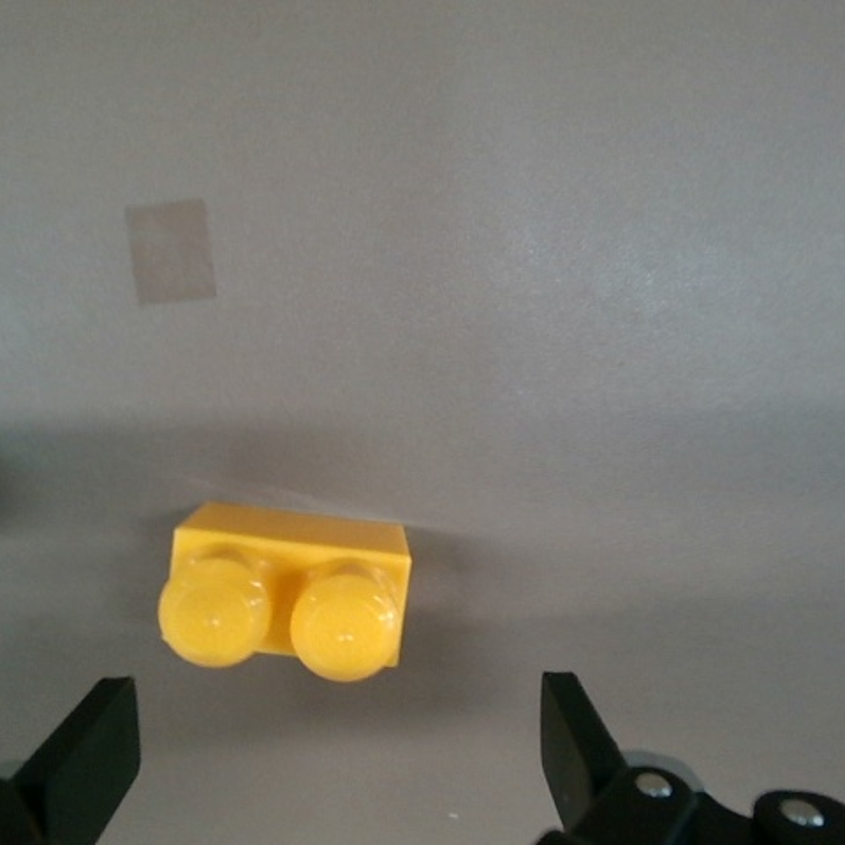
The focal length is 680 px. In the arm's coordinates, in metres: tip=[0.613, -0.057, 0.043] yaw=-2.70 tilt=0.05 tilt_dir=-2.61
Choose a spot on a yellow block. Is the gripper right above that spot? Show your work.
Yellow block: pixel (289, 608)
Spot straight below the gripper: (343, 685)
Gap right in the image ≈ -0.013 m
Gap up in the image ≈ 0.014 m
Image right, in the arm's axes = (cos(yaw), sin(yaw)) = (cos(-2.70), sin(-2.70)) = (-0.904, -0.427)
Image up, in the arm's axes = (-sin(yaw), cos(yaw)) = (0.427, -0.904)
Move = gap right × image right + gap up × image up = -0.013 × (-0.904, -0.427) + 0.014 × (0.427, -0.904) = (0.018, -0.007) m
Target = tip + move = (0.613, -0.057) + (0.018, -0.007) = (0.631, -0.064) m
Length of the move = √(0.018² + (-0.007)²) = 0.019 m
Lined up (within 0.02 m)? 0.019 < 0.02, so yes
